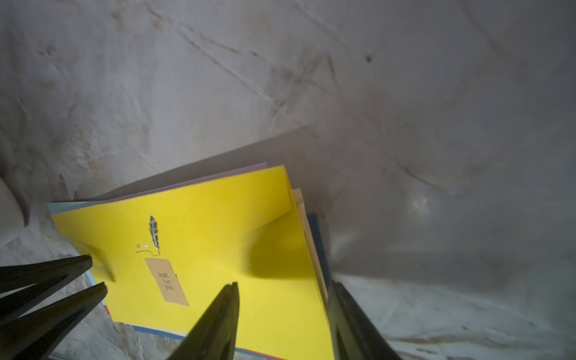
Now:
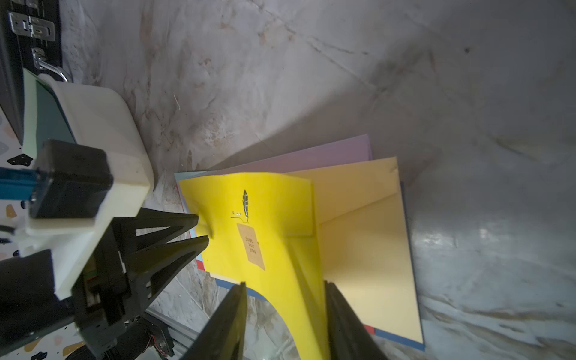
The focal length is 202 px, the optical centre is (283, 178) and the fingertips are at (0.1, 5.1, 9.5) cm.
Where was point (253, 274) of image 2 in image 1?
[173, 313]
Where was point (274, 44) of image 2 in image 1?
[136, 32]
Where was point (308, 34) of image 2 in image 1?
[179, 20]
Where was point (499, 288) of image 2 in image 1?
[415, 316]
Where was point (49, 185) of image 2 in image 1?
out of view
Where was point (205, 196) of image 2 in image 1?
[94, 232]
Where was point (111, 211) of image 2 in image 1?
out of view
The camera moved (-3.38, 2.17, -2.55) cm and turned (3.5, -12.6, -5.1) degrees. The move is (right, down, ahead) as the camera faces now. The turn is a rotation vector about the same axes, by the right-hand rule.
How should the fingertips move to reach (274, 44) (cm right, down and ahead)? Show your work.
Match in image 1: (136, 32)
Lens distortion: small
Without the rotation = (136, 32) rotated by (-3.5, 12.6, 5.1) degrees = (210, 56)
Shift in x = 210 - 274 = -64 px
Pixels from centre = 210 - 283 = -73 px
Depth = (focal length * move right - pixels from centre * move ahead) / shift = (202 * (-3.38) - (-73) * (-2.55)) / (-64) = (-682.76 - 186.15) / (-64) = -868.91 / (-64) = 13.6 cm
Right of the camera ≈ -0.7 cm
Down from the camera ≈ -8.4 cm
From the fingertips = (right, down, depth) - fingertips = (-0.7, -8.4, 13.6) - (0.1, 5.1, 9.5) = (-0.8, -13.5, 4.1) cm
Between the fingers? no
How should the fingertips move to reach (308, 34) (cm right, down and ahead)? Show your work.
Match in image 1: (179, 20)
Lens distortion: small
Without the rotation = (179, 20) rotated by (-3.5, 12.6, 5.1) degrees = (245, 44)
Shift in x = 245 - 308 = -63 px
Pixels from centre = 245 - 283 = -38 px
Depth = (focal length * move right - pixels from centre * move ahead) / shift = (202 * (-3.38) - (-38) * (-2.55)) / (-63) = (-682.76 - 96.9) / (-63) = -779.66 / (-63) = 12.4 cm
Right of the camera ≈ 1.5 cm
Down from the camera ≈ -8.3 cm
From the fingertips = (right, down, depth) - fingertips = (1.5, -8.3, 12.4) - (0.1, 5.1, 9.5) = (1.4, -13.4, 2.9) cm
Between the fingers? no
